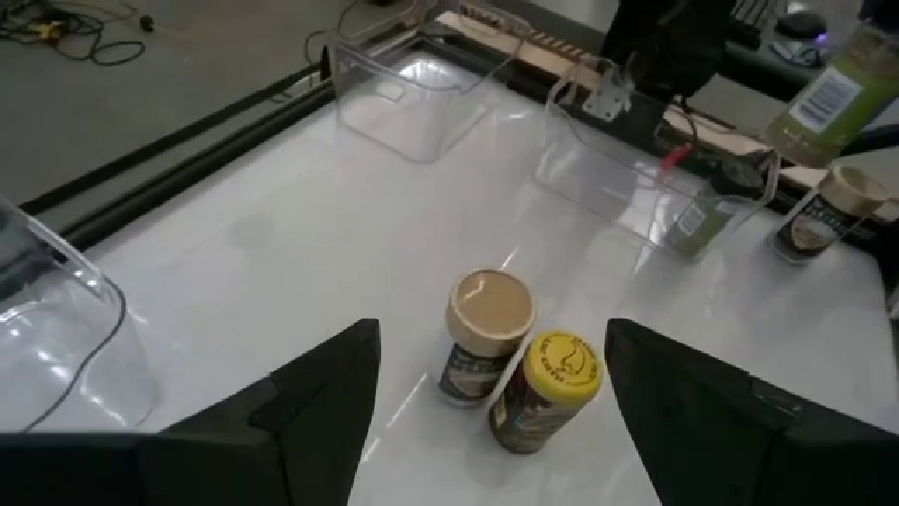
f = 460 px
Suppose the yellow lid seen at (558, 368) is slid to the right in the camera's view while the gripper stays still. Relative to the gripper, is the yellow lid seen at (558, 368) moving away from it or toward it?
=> away from it
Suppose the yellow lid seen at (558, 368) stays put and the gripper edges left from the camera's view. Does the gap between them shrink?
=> no
